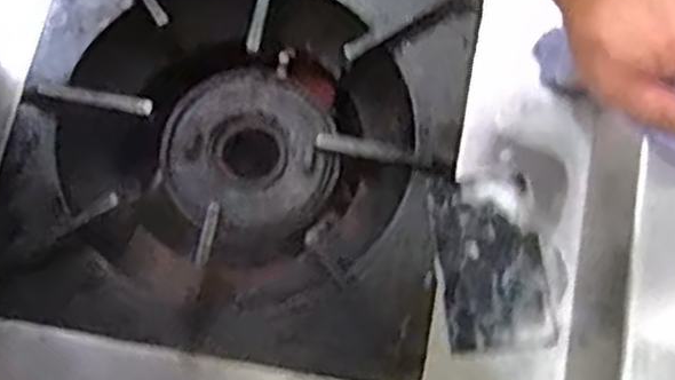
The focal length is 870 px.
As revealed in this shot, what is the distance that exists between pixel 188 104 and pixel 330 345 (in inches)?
7.92

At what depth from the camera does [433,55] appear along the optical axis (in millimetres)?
619

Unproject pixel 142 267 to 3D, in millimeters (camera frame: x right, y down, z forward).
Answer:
(-129, 51, 578)

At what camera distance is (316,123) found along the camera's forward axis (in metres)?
0.63

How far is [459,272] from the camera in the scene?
0.57 m

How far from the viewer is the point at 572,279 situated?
564 mm

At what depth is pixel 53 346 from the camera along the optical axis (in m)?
0.56

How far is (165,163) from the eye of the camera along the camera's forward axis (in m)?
0.62

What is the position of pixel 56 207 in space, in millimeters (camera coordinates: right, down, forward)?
(-188, 12, 584)

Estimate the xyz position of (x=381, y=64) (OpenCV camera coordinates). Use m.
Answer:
(0.031, -0.088, 0.615)

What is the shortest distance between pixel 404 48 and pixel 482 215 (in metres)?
0.13

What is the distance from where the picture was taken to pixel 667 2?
45.5cm

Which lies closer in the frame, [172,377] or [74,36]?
[172,377]

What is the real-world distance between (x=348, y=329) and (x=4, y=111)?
0.909 feet

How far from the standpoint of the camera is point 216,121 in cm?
62.5

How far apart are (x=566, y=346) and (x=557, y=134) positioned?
5.58 inches

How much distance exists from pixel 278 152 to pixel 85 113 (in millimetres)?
135

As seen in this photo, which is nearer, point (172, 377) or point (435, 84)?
point (172, 377)

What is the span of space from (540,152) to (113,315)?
11.95 inches

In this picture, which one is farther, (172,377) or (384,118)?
(384,118)

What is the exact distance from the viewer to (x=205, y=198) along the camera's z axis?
2.012ft
